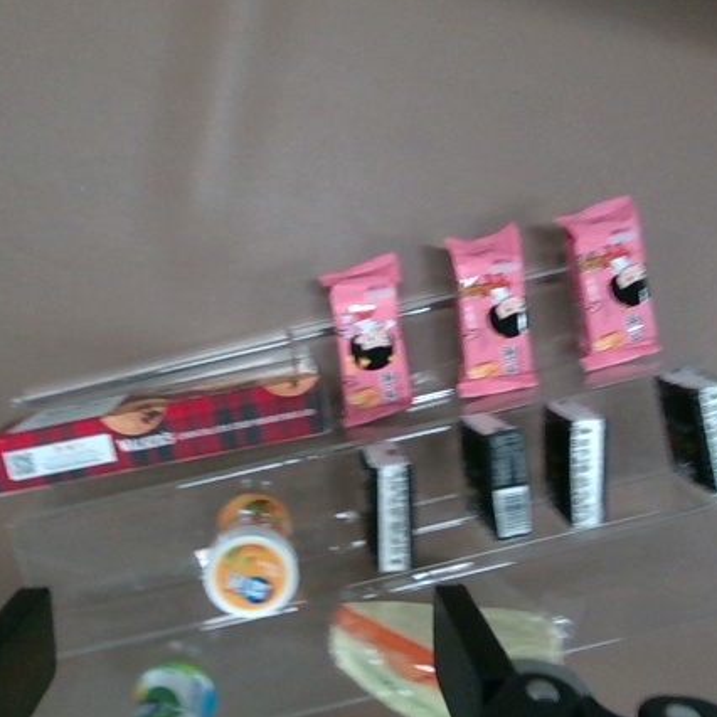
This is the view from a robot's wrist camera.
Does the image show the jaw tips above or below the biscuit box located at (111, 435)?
The jaw tips appear below the biscuit box located at (111, 435) in the image.
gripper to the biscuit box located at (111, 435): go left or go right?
The biscuit box located at (111, 435)? left.
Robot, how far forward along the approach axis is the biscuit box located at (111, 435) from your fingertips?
Roughly 27.9 centimetres.
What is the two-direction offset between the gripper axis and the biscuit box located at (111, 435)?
It's 11.1 centimetres to the left and 2.7 centimetres down in the gripper's frame.
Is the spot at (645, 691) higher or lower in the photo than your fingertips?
The spot at (645, 691) is lower in the photo.
